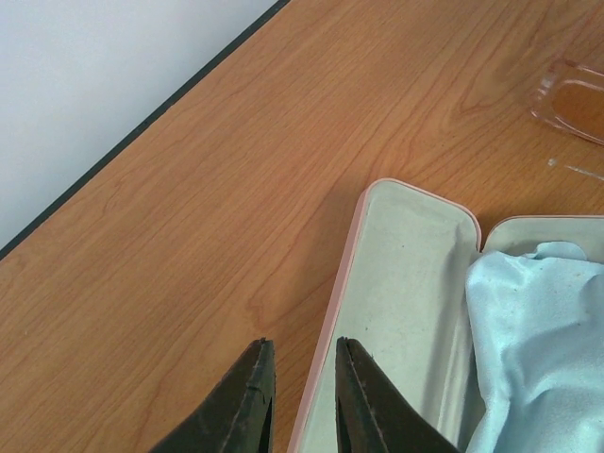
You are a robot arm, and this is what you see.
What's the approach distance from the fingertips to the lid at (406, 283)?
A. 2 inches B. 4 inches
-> B. 4 inches
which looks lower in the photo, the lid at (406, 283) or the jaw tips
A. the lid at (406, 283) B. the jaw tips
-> B. the jaw tips
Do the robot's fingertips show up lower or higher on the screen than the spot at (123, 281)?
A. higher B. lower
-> B. lower
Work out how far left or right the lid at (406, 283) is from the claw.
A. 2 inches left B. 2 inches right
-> B. 2 inches right
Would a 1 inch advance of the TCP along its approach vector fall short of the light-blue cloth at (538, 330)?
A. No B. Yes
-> B. Yes
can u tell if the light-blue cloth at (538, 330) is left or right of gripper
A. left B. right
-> B. right
